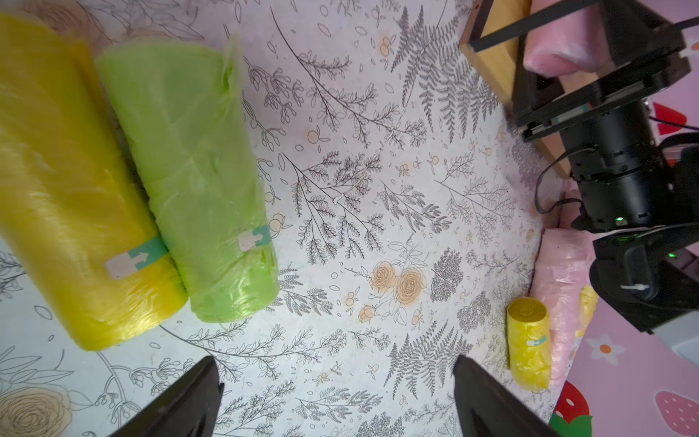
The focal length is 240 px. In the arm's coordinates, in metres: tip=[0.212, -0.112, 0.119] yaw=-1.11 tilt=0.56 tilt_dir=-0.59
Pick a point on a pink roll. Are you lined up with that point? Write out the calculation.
Pink roll: pixel (559, 283)
Going straight down, the gripper lands at: (272, 269)
Gap right in the image ≈ 0.395 m
Gap up in the image ≈ -0.075 m
Image right, in the arm's axes = (cos(yaw), sin(yaw)) = (cos(-1.11), sin(-1.11)) = (0.445, -0.896)
Image up, in the arm's axes = (-sin(yaw), cos(yaw)) = (0.896, 0.445)
Move = gap right × image right + gap up × image up = 0.395 × (0.445, -0.896) + (-0.075) × (0.896, 0.445) = (0.109, -0.387) m
New position = tip + move = (0.212, -0.112) + (0.109, -0.387) = (0.321, -0.499) m
Distance to move = √(0.109² + (-0.387)²) = 0.402 m
Lined up (within 0.02 m)? 0.402 ≥ 0.02, so no
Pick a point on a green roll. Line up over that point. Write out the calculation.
Green roll: pixel (197, 181)
Going straight down, the gripper lands at: (272, 269)
Gap right in the image ≈ -0.043 m
Gap up in the image ≈ 0.065 m
Image right, in the arm's axes = (cos(yaw), sin(yaw)) = (cos(-1.11), sin(-1.11)) = (0.445, -0.896)
Image up, in the arm's axes = (-sin(yaw), cos(yaw)) = (0.896, 0.445)
Move = gap right × image right + gap up × image up = -0.043 × (0.445, -0.896) + 0.065 × (0.896, 0.445) = (0.039, 0.067) m
New position = tip + move = (0.212, -0.112) + (0.039, 0.067) = (0.251, -0.045) m
Distance to move = √(0.039² + 0.067²) = 0.078 m
Lined up to begin with (within 0.02 m)? 0.078 ≥ 0.02, so no
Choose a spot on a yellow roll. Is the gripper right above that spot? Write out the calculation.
Yellow roll: pixel (68, 190)
Going straight down, the gripper lands at: (272, 269)
Gap right in the image ≈ -0.089 m
Gap up in the image ≈ 0.063 m
Image right, in the arm's axes = (cos(yaw), sin(yaw)) = (cos(-1.11), sin(-1.11)) = (0.445, -0.896)
Image up, in the arm's axes = (-sin(yaw), cos(yaw)) = (0.896, 0.445)
Move = gap right × image right + gap up × image up = -0.089 × (0.445, -0.896) + 0.063 × (0.896, 0.445) = (0.017, 0.108) m
New position = tip + move = (0.212, -0.112) + (0.017, 0.108) = (0.229, -0.004) m
Distance to move = √(0.017² + 0.108²) = 0.109 m
Lined up (within 0.02 m)? 0.109 ≥ 0.02, so no
